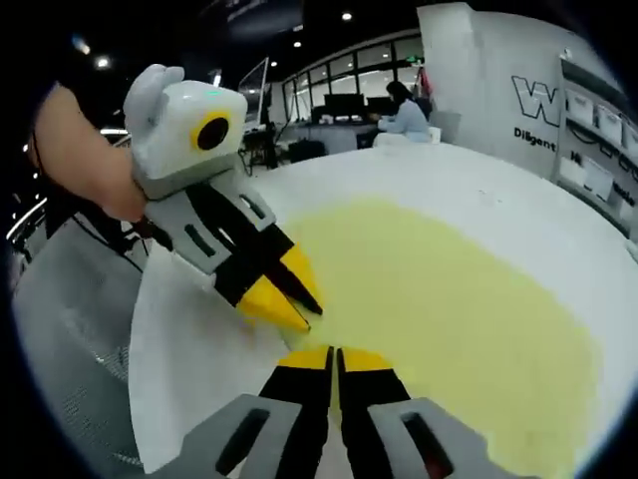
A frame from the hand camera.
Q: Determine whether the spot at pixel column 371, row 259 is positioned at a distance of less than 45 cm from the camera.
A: yes
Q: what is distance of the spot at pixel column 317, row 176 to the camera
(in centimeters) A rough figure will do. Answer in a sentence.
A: The estimated depth of the spot at pixel column 317, row 176 from the camera is 45 cm.
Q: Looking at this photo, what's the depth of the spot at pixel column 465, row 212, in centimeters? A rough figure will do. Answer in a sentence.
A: The range from the camera to the spot at pixel column 465, row 212 is 27 cm.
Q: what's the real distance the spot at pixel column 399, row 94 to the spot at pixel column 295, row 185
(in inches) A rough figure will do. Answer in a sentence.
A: The real-world distance between the spot at pixel column 399, row 94 and the spot at pixel column 295, row 185 is approximately 74 in.
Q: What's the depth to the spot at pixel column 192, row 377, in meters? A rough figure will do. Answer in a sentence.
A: From the viewpoint of this photo, the spot at pixel column 192, row 377 is 0.11 m away.
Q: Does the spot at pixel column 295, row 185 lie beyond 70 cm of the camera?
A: no
